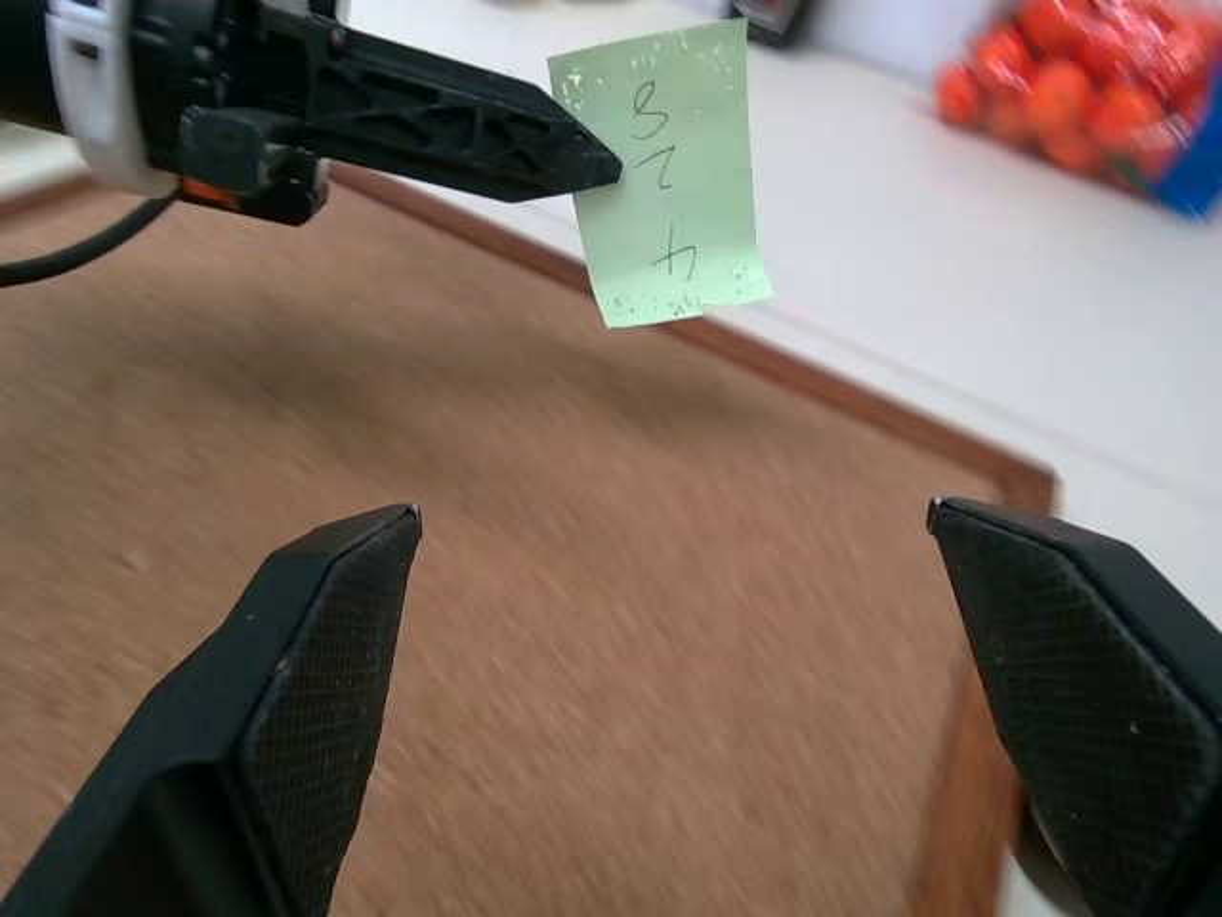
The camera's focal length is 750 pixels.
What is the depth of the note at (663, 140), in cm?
20.5
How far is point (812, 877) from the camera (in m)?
0.171
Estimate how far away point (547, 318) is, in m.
0.308
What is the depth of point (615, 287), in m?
0.226
